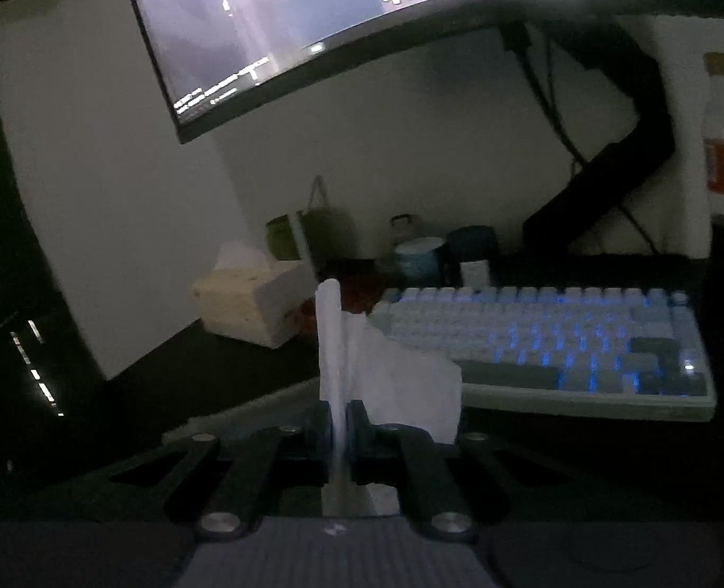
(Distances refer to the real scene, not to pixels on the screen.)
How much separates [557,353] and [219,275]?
0.391 m

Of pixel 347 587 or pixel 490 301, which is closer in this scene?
pixel 347 587

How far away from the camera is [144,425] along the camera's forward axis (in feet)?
1.133

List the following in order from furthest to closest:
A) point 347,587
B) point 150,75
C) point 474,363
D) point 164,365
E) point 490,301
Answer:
point 150,75
point 164,365
point 490,301
point 474,363
point 347,587

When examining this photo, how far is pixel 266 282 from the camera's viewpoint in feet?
1.365

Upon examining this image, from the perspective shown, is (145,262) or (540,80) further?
(145,262)

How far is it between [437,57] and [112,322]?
1.025m

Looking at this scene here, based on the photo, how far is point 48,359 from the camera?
916mm

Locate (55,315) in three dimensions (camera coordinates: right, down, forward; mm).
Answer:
(-924, 54, 938)

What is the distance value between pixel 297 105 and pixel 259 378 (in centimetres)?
42.9

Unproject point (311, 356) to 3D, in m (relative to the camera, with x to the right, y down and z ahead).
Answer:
(-0.051, 0.064, 0.397)

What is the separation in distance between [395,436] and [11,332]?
4.125 ft

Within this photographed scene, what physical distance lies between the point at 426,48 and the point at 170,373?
0.524 m

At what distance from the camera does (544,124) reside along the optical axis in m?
0.421

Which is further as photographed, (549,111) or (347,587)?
(549,111)

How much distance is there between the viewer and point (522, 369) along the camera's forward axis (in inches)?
10.49

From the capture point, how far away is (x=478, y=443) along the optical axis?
81 millimetres

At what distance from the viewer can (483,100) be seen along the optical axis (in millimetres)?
446

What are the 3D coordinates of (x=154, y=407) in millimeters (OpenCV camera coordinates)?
(-222, 121, 373)

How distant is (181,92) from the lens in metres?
0.339

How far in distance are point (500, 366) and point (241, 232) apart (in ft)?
1.972

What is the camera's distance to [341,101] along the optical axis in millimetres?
539

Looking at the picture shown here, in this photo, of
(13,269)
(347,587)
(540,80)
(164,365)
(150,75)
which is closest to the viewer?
(347,587)
